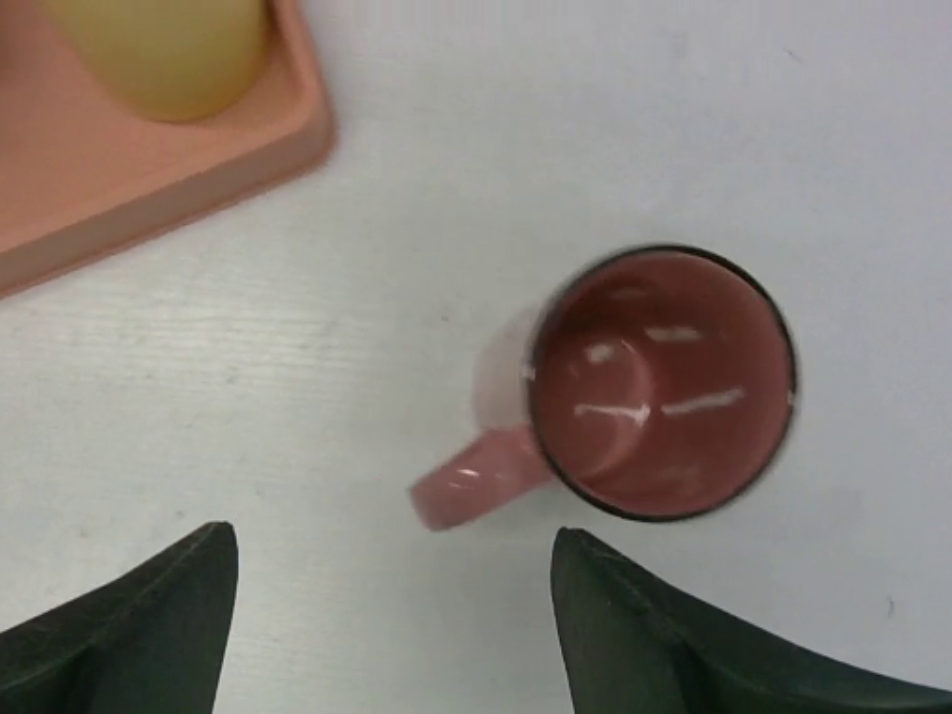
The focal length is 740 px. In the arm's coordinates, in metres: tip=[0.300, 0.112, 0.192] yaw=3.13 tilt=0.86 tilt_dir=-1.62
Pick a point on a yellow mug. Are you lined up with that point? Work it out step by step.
Yellow mug: pixel (179, 61)
Where the gripper would land if lowered vertically: (377, 486)
Offset right in the image ≈ -0.077 m
Offset up in the image ≈ 0.162 m
Image right, in the arm's axes = (cos(yaw), sin(yaw)) = (cos(3.13), sin(3.13)) = (-1.000, 0.012)
Image up, in the arm's axes = (-sin(yaw), cos(yaw)) = (-0.012, -1.000)
Move = offset right × image right + offset up × image up = -0.077 × (-1.000, 0.012) + 0.162 × (-0.012, -1.000) = (0.075, -0.163) m
Goal = tip + move = (0.300, 0.112) + (0.075, -0.163) = (0.375, -0.051) m
Distance to move = √(0.075² + (-0.163)²) = 0.179 m
Lined up (within 0.02 m)? 0.179 ≥ 0.02, so no
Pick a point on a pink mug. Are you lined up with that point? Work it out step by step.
Pink mug: pixel (656, 386)
Where the gripper would land if lowered vertically: (377, 486)
Offset right in the image ≈ 0.122 m
Offset up in the image ≈ 0.046 m
Image right, in the arm's axes = (cos(yaw), sin(yaw)) = (cos(3.13), sin(3.13)) = (-1.000, 0.012)
Image up, in the arm's axes = (-sin(yaw), cos(yaw)) = (-0.012, -1.000)
Move = offset right × image right + offset up × image up = 0.122 × (-1.000, 0.012) + 0.046 × (-0.012, -1.000) = (-0.123, -0.045) m
Goal = tip + move = (0.300, 0.112) + (-0.123, -0.045) = (0.177, 0.067) m
Distance to move = √((-0.123)² + (-0.045)²) = 0.131 m
Lined up (within 0.02 m)? 0.131 ≥ 0.02, so no
